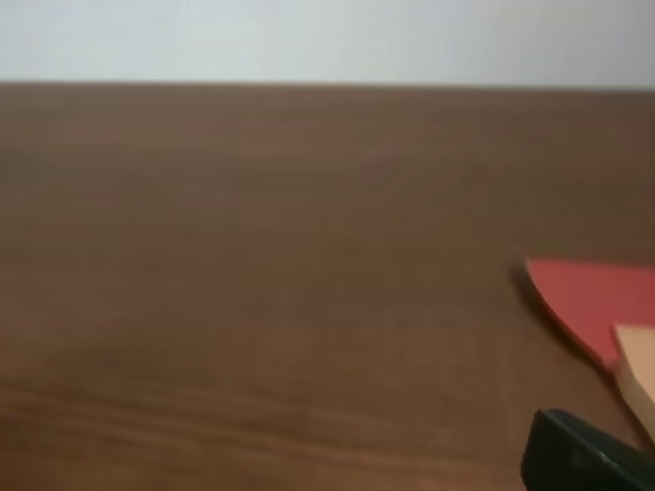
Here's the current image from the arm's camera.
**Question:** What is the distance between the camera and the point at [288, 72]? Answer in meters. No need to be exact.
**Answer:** The point at [288, 72] sits about 0.59 m away.

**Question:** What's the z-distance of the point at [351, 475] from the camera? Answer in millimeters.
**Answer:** Around 257 mm.

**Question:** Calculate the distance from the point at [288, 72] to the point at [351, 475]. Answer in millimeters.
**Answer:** The distance is about 430 mm.

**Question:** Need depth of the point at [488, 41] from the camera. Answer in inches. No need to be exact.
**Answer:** I'd estimate 22 in.

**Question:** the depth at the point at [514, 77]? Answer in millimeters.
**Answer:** About 585 mm.

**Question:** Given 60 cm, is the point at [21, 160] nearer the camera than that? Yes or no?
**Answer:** yes

